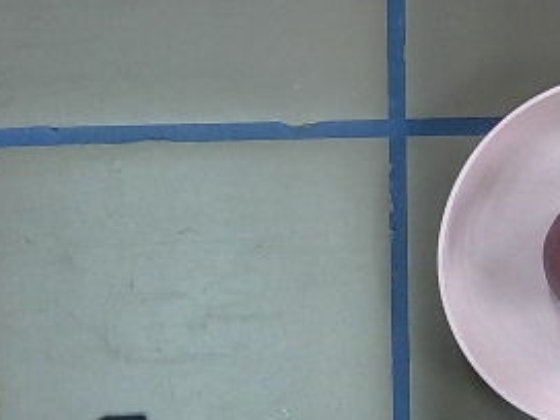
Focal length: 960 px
Along the camera's viewing axis, pixel (394,194) is 52.8 cm out.
Along the camera's viewing axis, pixel (138,334) is 55.2 cm out.
In camera coordinates, pixel (316,178) has a depth of 53.0 cm.
The z-distance from the camera to pixel (99,285) is 54.9 cm.
The straight-line distance between pixel (99,285) and pixel (542,357) is 25.0 cm.
